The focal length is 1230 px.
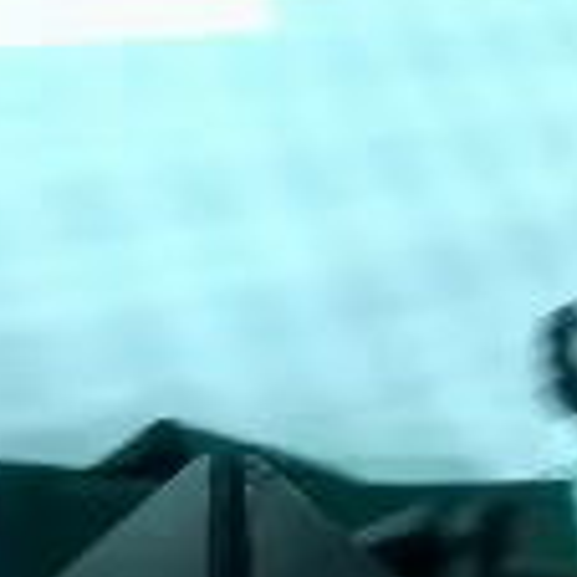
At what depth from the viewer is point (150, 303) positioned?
0.64 m

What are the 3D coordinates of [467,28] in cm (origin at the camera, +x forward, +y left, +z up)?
(86.7, -12.5, 18.2)

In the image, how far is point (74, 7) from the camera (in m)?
0.70

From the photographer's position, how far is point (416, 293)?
73.6cm

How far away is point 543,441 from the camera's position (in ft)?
2.42

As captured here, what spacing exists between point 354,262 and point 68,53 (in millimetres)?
203

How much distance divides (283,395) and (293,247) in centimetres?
9.4

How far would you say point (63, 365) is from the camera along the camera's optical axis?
0.60 metres

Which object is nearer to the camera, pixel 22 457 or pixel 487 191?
pixel 22 457

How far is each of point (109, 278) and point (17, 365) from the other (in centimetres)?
7.4

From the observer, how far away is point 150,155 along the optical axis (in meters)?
0.68

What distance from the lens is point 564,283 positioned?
2.639ft

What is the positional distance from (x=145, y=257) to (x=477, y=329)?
218 millimetres

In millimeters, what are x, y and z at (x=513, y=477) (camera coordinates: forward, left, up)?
(714, -130, -110)

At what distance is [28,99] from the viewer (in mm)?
656

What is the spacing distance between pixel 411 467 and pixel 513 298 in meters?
0.15

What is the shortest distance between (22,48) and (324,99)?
196 mm

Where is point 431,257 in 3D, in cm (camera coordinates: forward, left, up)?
(75.5, -8.7, 1.9)

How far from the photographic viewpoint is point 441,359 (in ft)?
2.38
